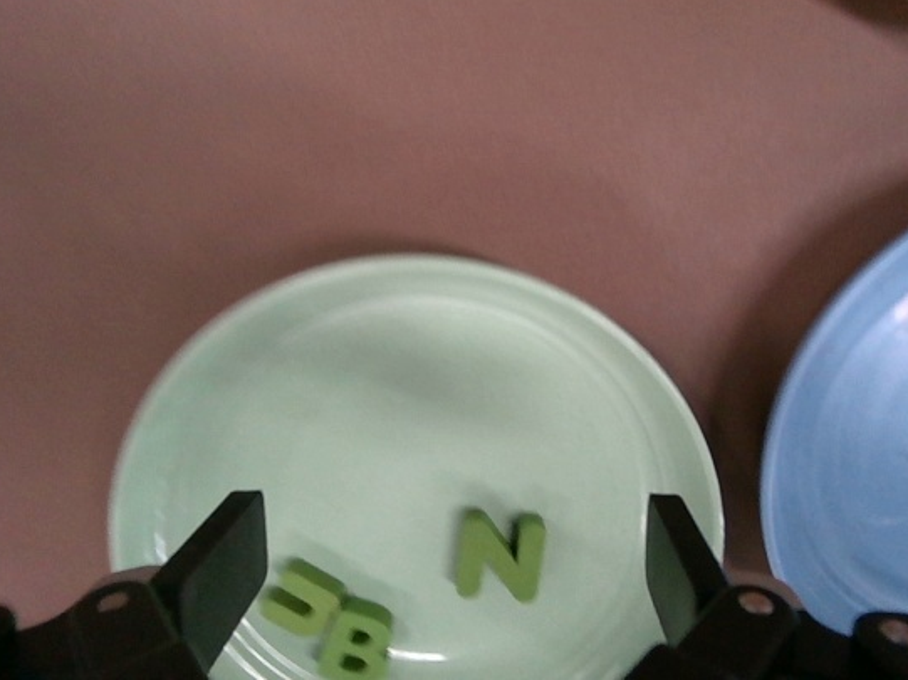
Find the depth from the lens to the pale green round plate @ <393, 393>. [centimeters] About 22.3 cm
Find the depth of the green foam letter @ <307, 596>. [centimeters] About 23.1 cm
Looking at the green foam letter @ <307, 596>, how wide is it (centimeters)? About 2.3 cm
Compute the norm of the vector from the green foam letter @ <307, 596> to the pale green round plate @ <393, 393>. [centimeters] About 8.1 cm
